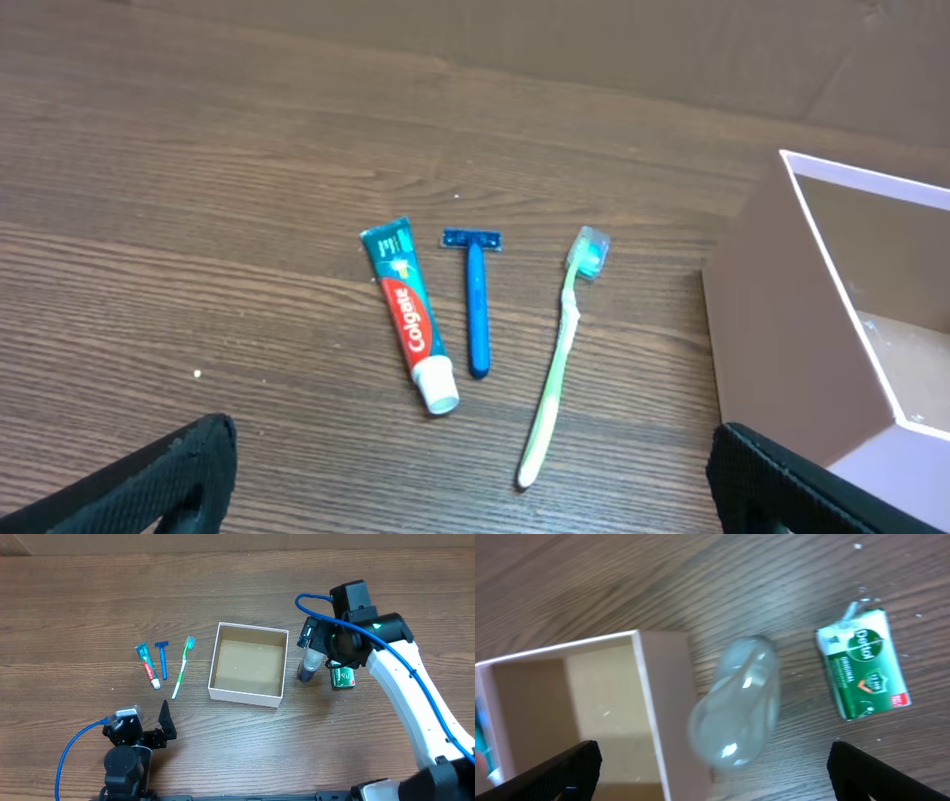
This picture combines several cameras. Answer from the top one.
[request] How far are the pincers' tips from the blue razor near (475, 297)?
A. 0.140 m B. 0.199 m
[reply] B.
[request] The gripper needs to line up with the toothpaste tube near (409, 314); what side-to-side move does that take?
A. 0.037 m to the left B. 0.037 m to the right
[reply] A.
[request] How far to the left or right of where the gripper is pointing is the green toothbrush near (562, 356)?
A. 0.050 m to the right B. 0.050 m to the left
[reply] A.
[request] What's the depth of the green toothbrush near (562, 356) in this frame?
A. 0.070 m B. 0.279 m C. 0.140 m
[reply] B.
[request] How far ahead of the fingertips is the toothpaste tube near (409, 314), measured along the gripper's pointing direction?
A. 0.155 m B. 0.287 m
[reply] A.
